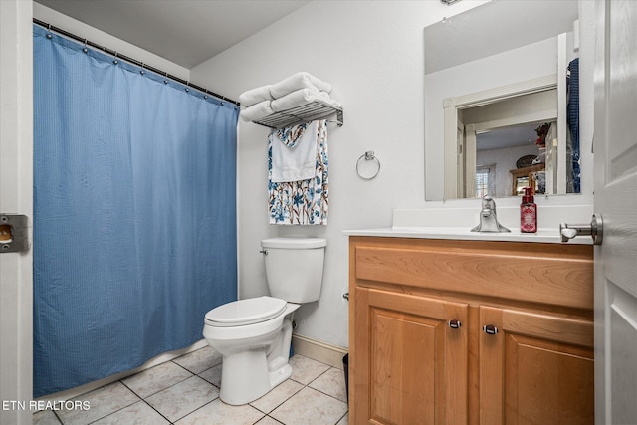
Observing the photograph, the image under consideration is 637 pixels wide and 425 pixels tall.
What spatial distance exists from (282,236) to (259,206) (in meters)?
0.33

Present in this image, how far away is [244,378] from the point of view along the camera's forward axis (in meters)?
1.50

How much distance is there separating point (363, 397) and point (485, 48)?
1.62 metres

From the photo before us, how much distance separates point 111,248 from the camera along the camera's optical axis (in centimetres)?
166

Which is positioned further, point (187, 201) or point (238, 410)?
point (187, 201)

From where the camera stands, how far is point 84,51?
1.57 meters

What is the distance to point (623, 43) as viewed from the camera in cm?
43

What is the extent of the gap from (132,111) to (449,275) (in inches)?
74.9

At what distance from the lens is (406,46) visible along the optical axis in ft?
5.20

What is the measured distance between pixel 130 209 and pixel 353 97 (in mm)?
1471

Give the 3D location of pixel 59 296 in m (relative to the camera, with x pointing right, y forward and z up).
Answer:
(-1.27, 1.46, -0.41)

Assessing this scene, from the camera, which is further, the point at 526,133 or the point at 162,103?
the point at 162,103

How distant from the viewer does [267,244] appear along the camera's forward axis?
187cm

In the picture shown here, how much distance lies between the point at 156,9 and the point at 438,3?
179 cm

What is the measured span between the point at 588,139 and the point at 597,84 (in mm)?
750

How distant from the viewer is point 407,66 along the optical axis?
1582 mm

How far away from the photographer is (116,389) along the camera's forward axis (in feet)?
5.34

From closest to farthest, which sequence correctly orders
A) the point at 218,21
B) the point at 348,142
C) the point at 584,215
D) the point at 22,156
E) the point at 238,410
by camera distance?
1. the point at 22,156
2. the point at 584,215
3. the point at 238,410
4. the point at 348,142
5. the point at 218,21

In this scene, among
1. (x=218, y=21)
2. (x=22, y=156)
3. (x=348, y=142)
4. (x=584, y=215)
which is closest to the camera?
(x=22, y=156)

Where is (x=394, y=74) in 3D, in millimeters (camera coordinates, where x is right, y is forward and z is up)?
(415, 1628, 754)

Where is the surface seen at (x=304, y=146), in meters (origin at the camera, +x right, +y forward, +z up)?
(-0.09, 1.88, 0.41)

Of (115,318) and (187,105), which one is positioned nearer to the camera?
(115,318)

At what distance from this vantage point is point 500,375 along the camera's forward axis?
35.3 inches
